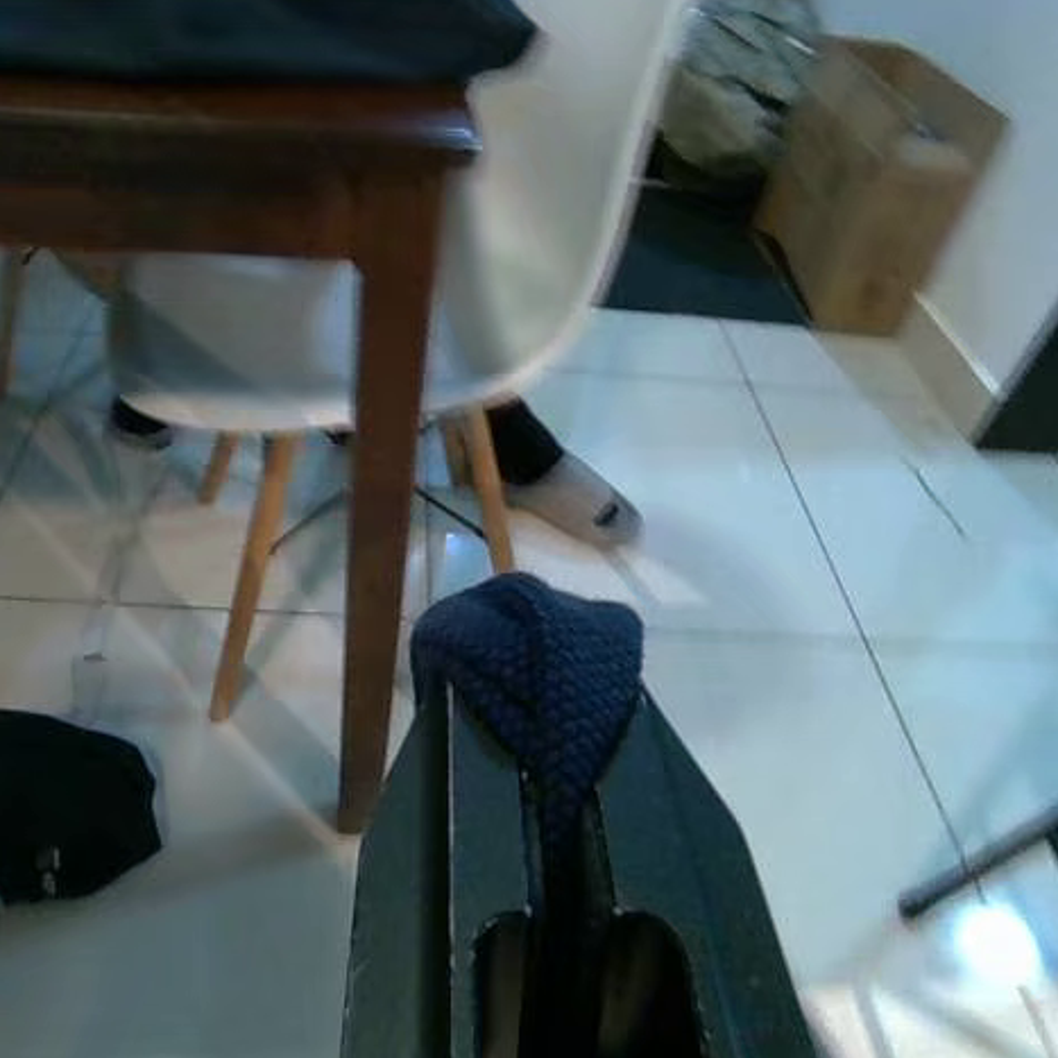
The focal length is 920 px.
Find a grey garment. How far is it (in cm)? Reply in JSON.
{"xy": [107, 26], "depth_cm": 45.2}
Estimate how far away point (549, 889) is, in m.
0.076
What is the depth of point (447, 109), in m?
0.487
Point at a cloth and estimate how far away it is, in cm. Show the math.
Position in the image: (30, 796)
Opposite edges: (4, 900), (14, 712)
Size in pixels = sqrt((14 - 4)^2 + (900 - 712)^2) = 188 px
Physical size: about 17.3 cm
Distance from the camera = focal length * physical size / size in pixels = 920 * 17.3 / 188 = 84.7 cm
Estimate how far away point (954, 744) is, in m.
1.042
